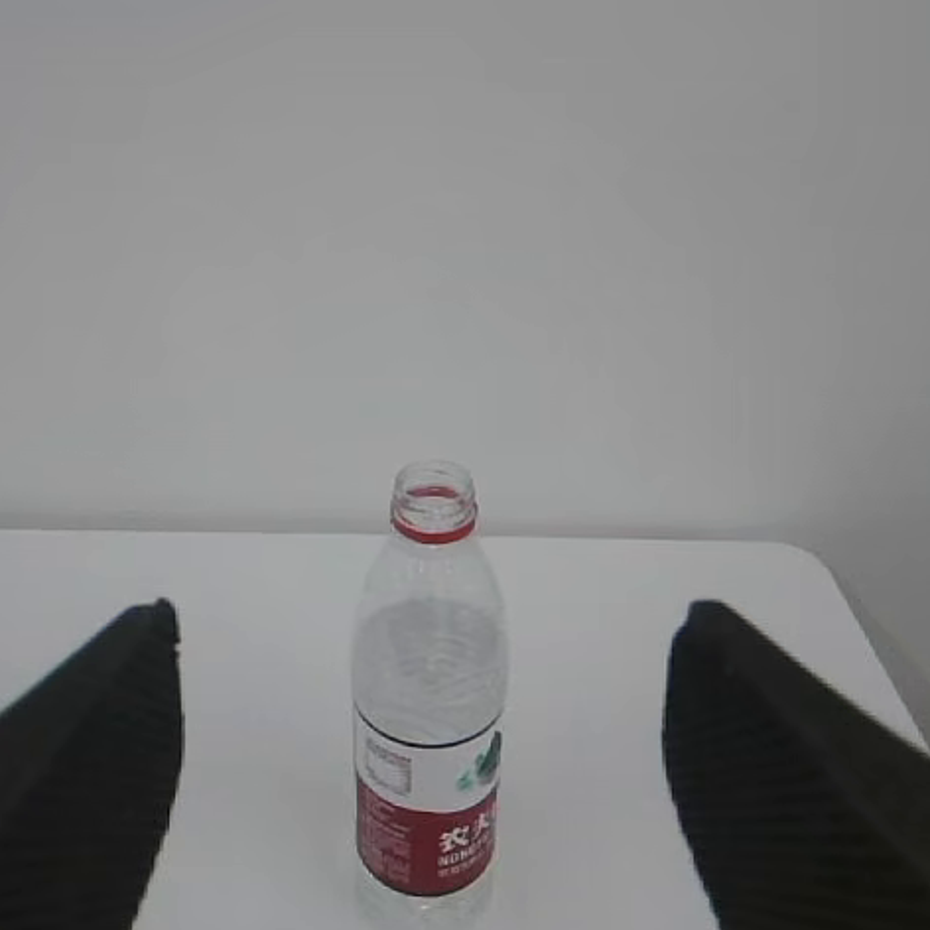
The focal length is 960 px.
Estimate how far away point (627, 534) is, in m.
0.707
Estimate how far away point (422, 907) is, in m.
0.413
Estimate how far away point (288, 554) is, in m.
0.660
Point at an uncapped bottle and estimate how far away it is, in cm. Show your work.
Position in the image: (430, 718)
Edges: (351, 681), (507, 681)
Apparent size = 507 - 351 = 156 px
Real size ≈ 6.0 cm
Distance from the camera = focal length × real size / apparent size = 960 × 6.0 / 156 = 36.9 cm
